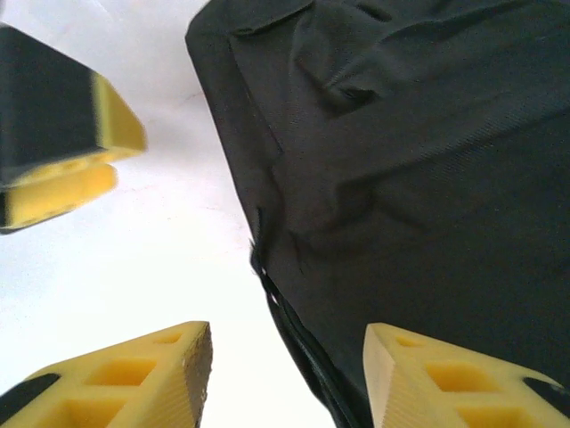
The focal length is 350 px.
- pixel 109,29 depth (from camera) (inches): 15.9
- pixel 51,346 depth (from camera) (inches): 12.4
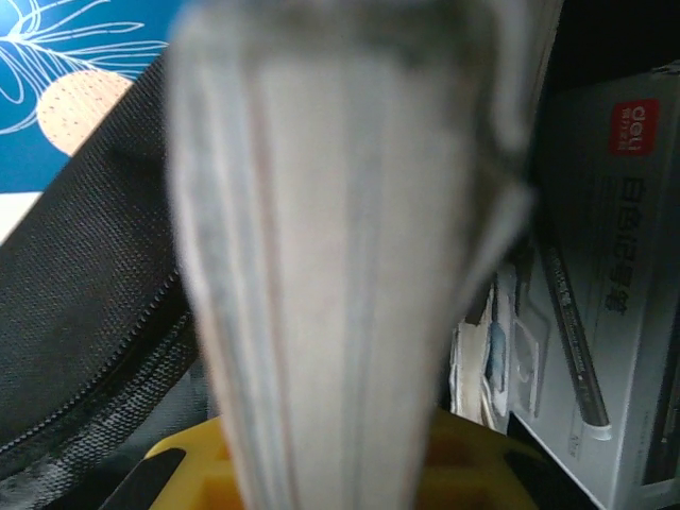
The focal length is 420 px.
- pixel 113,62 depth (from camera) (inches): 19.9
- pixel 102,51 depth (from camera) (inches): 19.5
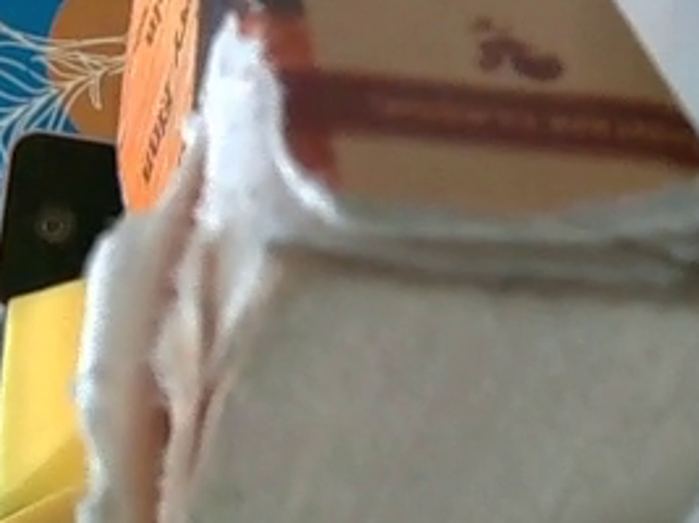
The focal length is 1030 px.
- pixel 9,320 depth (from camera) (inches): 5.9
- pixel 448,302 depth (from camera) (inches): 1.7
